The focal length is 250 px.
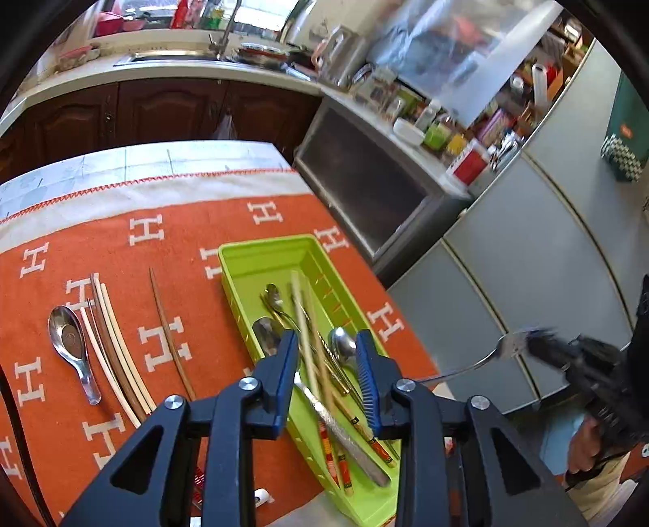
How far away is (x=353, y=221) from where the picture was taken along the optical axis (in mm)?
817

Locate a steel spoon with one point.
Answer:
[69,337]

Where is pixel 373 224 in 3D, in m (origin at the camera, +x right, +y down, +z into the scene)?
(0.158, -0.160, 0.762)

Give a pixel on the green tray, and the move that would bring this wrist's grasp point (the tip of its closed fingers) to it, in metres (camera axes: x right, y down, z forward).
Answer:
[260,251], offset (-0.068, -0.060, 0.133)

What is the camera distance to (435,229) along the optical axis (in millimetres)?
660

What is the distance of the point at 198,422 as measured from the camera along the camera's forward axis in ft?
0.211

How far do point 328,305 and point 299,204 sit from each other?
199mm

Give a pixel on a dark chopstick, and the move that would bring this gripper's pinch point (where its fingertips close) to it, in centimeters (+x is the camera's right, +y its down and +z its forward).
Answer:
(169,337), offset (-14.1, 2.2, 6.4)

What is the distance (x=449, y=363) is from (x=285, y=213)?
2.036ft

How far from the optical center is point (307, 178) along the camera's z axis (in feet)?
3.057

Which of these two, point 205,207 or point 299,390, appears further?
point 205,207

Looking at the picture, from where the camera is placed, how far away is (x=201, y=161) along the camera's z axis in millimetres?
371

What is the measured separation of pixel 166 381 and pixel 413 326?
0.698 metres

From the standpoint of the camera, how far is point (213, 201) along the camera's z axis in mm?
323

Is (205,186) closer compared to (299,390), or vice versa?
(299,390)

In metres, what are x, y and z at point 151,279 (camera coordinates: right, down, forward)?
(-0.181, 0.004, 0.219)

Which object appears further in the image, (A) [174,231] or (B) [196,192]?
(B) [196,192]

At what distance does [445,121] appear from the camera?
67.5cm

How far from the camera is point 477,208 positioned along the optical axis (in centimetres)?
51.5

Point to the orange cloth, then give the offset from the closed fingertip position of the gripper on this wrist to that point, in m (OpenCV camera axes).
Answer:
(183, 227), offset (-0.175, -0.095, 0.144)

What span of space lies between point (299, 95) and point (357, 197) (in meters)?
0.464
